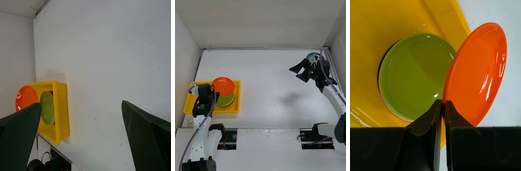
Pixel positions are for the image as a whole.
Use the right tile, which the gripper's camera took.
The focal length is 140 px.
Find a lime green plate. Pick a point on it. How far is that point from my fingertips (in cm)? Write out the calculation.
Where the fingertips would meet: at (443, 102), depth ≈ 14.9 cm
Lime green plate: at (414, 74), depth ≈ 22.5 cm
Ahead = object depth − fingertip depth = 22.5 − 14.9 = 7.6 cm
Right of the fingertips ≈ -5.0 cm
Down from the fingertips ≈ -3.6 cm
Straight-line distance = √(ahead² + right² + down²) = √(7.6² + (-5.0)² + (-3.6)²) = 9.8 cm
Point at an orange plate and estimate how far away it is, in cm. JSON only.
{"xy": [477, 74], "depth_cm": 18.9}
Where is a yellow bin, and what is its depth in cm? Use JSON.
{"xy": [366, 35], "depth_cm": 21.7}
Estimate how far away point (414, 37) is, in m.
0.21
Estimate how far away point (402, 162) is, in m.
0.04
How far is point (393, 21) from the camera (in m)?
0.23
